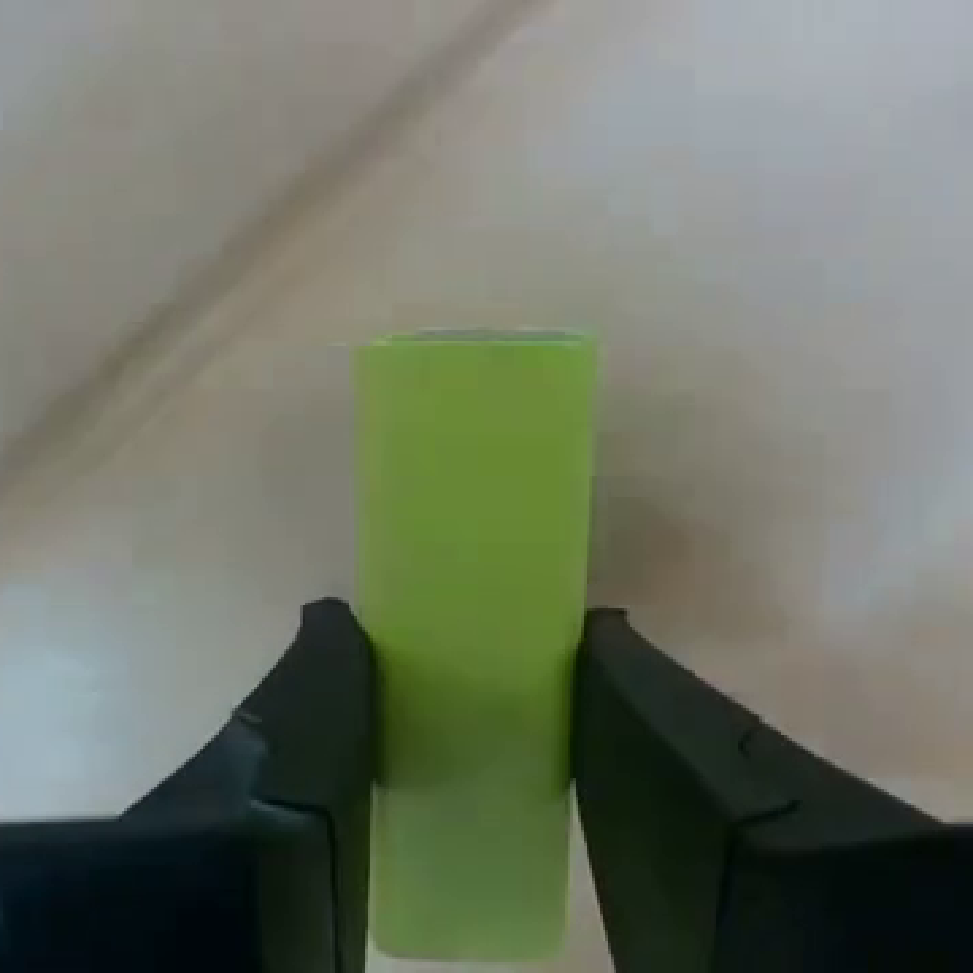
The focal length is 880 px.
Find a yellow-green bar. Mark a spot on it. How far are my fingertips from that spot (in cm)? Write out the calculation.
Where the fingertips would meet: pixel (480, 648), depth ≈ 11.0 cm
Yellow-green bar: pixel (474, 395), depth ≈ 8.7 cm
Ahead = object depth − fingertip depth = 8.7 − 11.0 = -2.3 cm
Right of the fingertips ≈ -0.3 cm
Down from the fingertips ≈ -2.9 cm
Total distance = √(ahead² + right² + down²) = √((-2.3)² + (-0.3)² + (-2.9)²) = 3.7 cm
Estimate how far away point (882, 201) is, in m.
0.11
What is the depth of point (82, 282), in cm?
11.2
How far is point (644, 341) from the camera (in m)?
0.12
